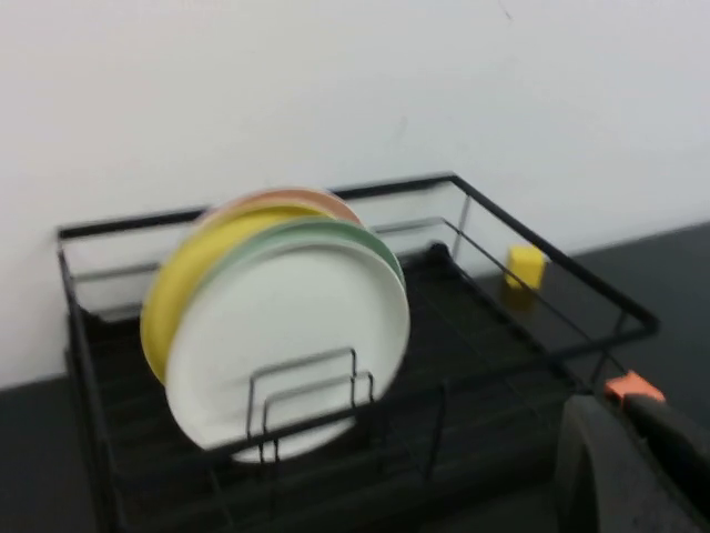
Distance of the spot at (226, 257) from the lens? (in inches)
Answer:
Around 19.2 in
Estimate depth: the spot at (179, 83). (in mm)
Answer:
Around 582 mm
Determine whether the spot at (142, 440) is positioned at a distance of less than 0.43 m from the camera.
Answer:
Nope
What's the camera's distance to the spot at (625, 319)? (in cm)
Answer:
Around 71.9 cm
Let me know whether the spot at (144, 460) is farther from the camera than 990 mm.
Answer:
Nope
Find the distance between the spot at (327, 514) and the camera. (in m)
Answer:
Around 0.504 m
